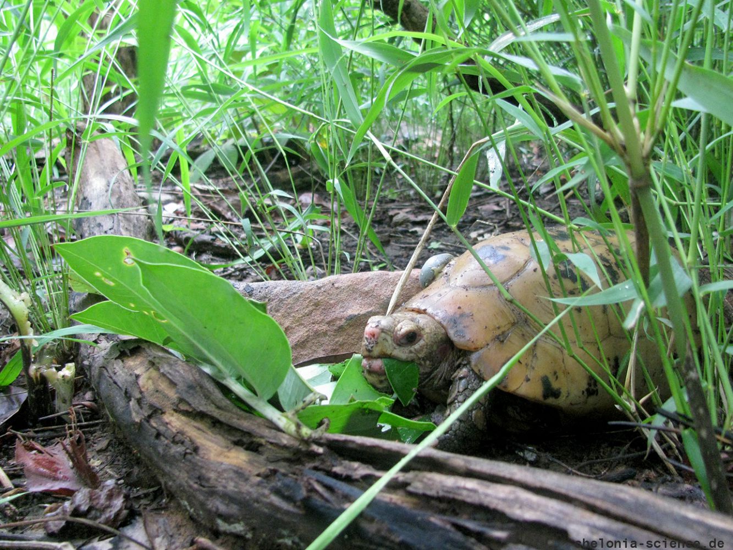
- What distance is there between the yellow tortoise shell at pixel [517, 328] and the large green leaf at pixel [180, 308]?
- Roughly 302 mm
- In three-dimensional space, how far apart are the flat rock at pixel [328, 310] and the thin twig at pixel [430, 225]?
- Roughly 147 mm
- how much deeper in the frame is the yellow tortoise shell at pixel [517, 328] than point [700, 84]
- Roughly 255 mm
- is the camera less than 2000 mm away from the flat rock
True or false?
- True
- Calculate the distance from point [383, 292] to point [700, 84].
- Roughly 408 mm
